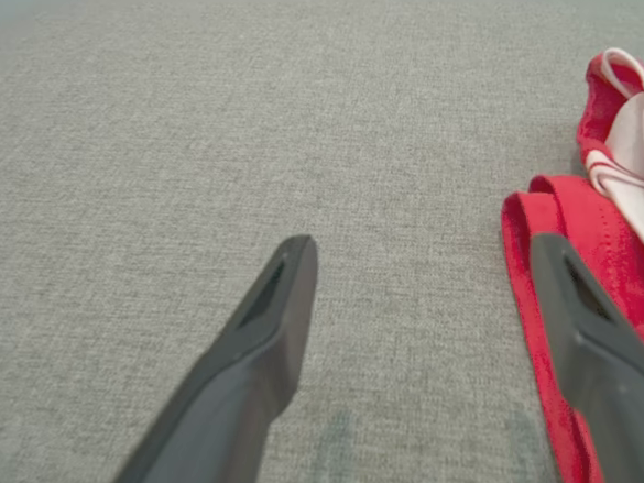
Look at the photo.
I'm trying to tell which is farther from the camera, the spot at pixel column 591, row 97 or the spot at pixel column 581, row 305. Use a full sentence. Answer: Between the spot at pixel column 581, row 305 and the spot at pixel column 591, row 97, the one that lies farther from the camera is the spot at pixel column 591, row 97.
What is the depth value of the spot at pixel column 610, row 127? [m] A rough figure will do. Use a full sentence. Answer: The z-distance from the camera to the spot at pixel column 610, row 127 is 0.18 m.
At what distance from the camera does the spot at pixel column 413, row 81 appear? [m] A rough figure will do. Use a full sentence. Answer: The depth of the spot at pixel column 413, row 81 is 0.25 m.
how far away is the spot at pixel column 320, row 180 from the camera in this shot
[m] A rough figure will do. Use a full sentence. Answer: Looking through the camera, the spot at pixel column 320, row 180 is about 0.21 m away.
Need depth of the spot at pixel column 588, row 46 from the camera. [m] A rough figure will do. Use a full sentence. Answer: The photo places the spot at pixel column 588, row 46 at a depth of 0.27 m.
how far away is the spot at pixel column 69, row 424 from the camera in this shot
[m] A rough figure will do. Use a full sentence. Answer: The estimated depth of the spot at pixel column 69, row 424 from the camera is 0.16 m.
